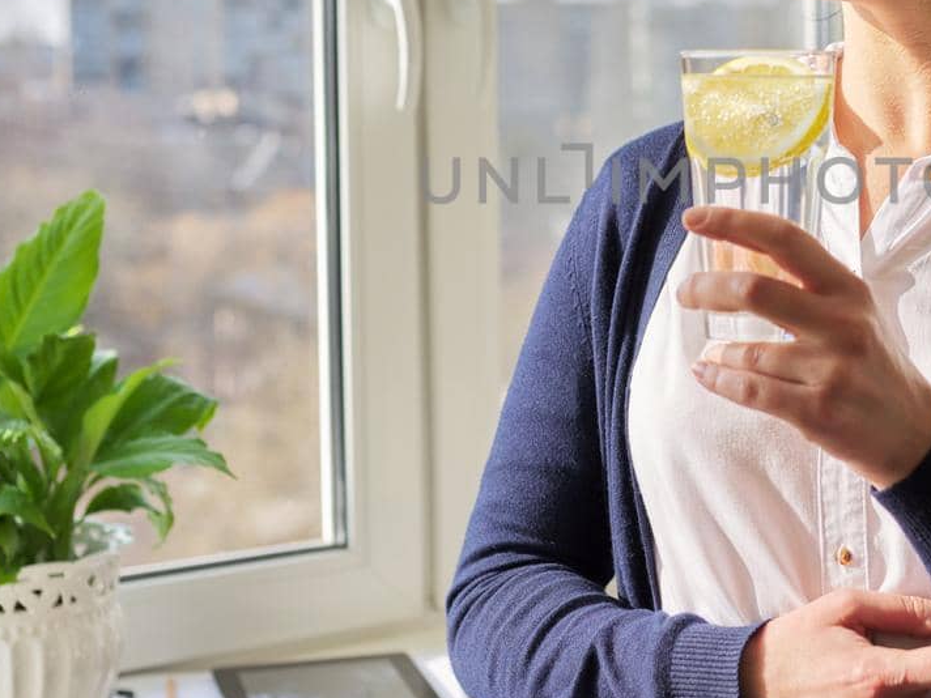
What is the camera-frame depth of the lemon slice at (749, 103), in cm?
109.1
